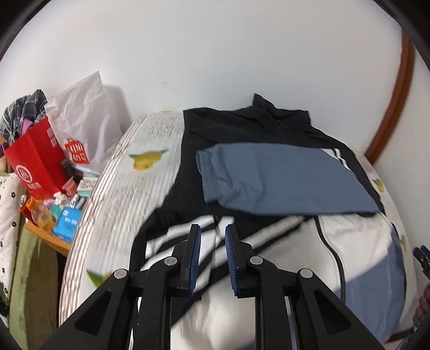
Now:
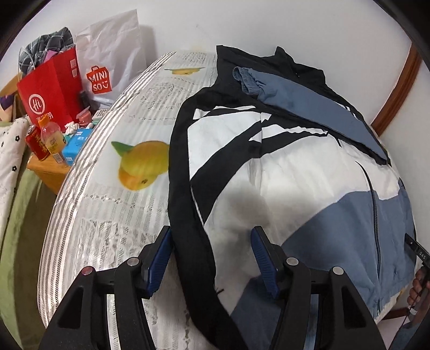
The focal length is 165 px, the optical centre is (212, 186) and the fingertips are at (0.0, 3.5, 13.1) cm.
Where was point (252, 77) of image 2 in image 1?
[214, 170]
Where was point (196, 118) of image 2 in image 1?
[148, 256]
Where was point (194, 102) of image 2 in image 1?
[144, 235]
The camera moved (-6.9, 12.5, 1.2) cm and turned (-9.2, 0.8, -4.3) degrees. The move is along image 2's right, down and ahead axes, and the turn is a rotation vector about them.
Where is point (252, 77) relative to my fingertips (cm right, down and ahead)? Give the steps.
Match in image 1: (214, 170)
Lens distortion: too large to triangulate
Estimated depth ≈ 23.2 cm
Right of the camera ≈ 6.9 cm
Down from the camera ≈ -18.7 cm
From the fingertips = (right, down, depth) - fingertips = (6.9, -18.7, 23.2) - (0.0, 3.5, 13.1) = (6.9, -22.2, 10.1) cm
Between the fingers? no
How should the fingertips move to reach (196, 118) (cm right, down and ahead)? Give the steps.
Match in image 1: (148, 256)
Lens distortion: too large to triangulate
Estimated depth ≈ 16.8 cm
Right of the camera ≈ -1.7 cm
Down from the camera ≈ -7.3 cm
From the fingertips = (right, down, depth) - fingertips = (-1.7, -7.3, 16.8) - (0.0, 3.5, 13.1) = (-1.7, -10.8, 3.7) cm
Between the fingers? no
